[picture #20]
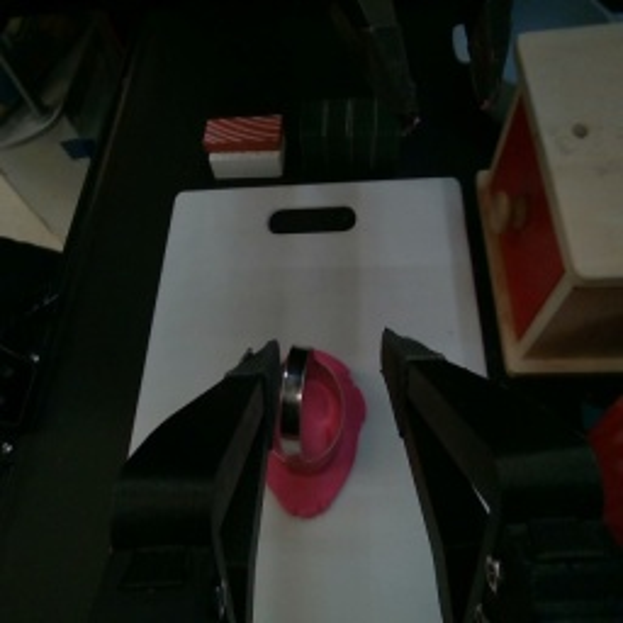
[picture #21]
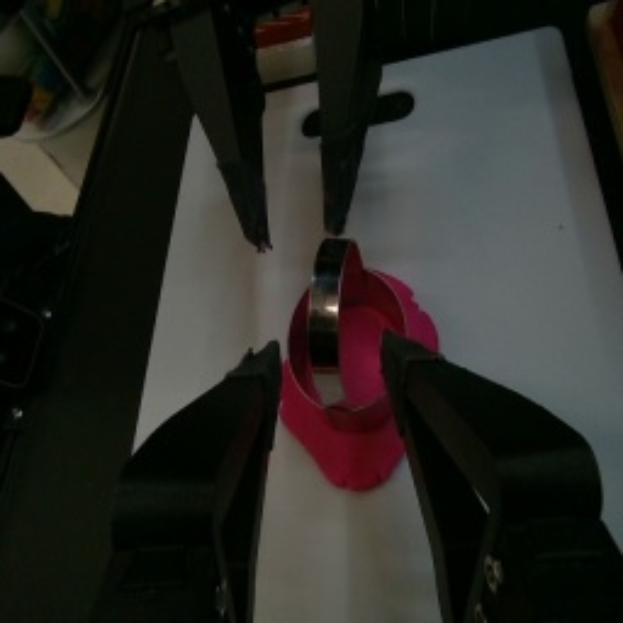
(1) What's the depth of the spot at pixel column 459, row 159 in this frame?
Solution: Depth: 23.1 cm.
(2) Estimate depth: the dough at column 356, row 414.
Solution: Maybe 17.2 cm.
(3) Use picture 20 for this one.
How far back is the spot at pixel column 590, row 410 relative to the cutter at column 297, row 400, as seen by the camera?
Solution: Looks like 4.2 cm.
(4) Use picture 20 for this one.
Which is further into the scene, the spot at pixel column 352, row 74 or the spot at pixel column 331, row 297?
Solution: That's the spot at pixel column 352, row 74.
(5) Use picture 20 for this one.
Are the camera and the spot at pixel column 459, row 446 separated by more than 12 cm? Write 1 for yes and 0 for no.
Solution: 0
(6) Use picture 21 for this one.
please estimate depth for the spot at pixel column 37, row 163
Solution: The depth is 101.9 cm.
